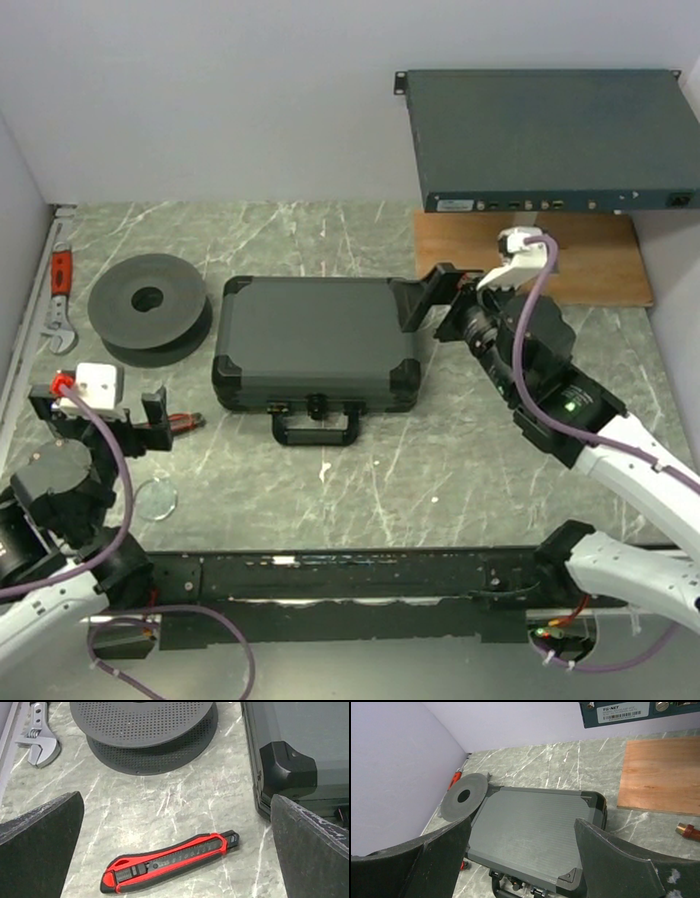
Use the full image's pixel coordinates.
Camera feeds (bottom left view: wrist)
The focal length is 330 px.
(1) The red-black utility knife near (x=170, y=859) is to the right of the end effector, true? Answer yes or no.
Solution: No
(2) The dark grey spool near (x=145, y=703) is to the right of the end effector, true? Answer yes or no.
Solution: No
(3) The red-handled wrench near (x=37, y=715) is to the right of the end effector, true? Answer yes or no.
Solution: No
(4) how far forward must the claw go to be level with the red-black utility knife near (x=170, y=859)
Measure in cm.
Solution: 6.5 cm
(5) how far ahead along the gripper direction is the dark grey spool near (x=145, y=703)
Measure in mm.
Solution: 247 mm
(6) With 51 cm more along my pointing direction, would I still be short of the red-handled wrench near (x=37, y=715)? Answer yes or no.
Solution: No
